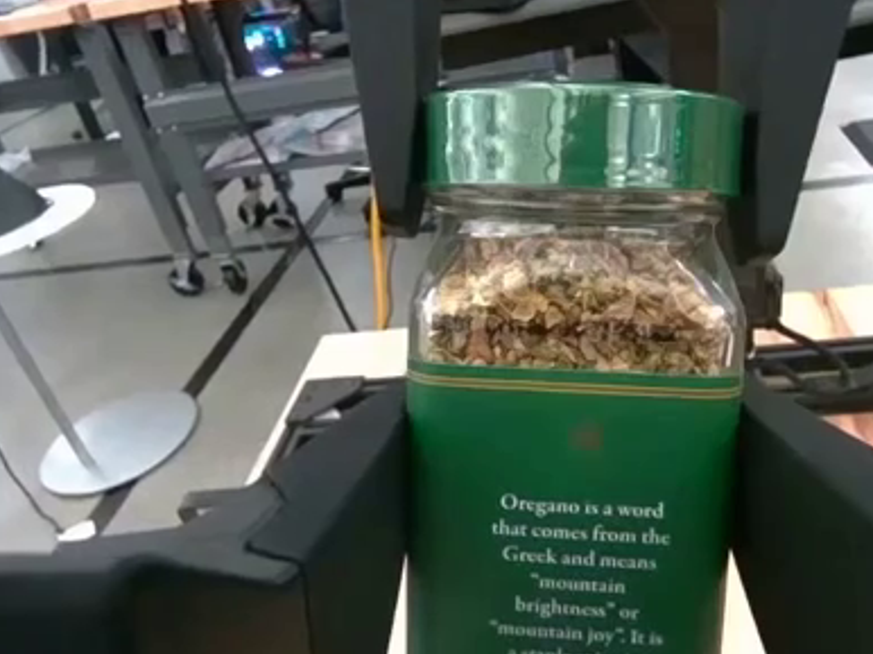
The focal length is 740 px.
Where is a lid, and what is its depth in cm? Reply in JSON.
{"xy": [573, 134], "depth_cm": 8.4}
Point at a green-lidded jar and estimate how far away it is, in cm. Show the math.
Pixel: (577, 327)
Edge pixels: (408, 384), (740, 384)
Size in pixels = 740 - 408 = 332 px
True size ~ 4.1 cm
Distance from the camera = focal length * true size / size in pixels = 740 * 4.1 / 332 = 9.1 cm
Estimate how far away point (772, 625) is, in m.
0.083
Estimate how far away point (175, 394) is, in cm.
207.1
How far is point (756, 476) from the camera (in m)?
0.086
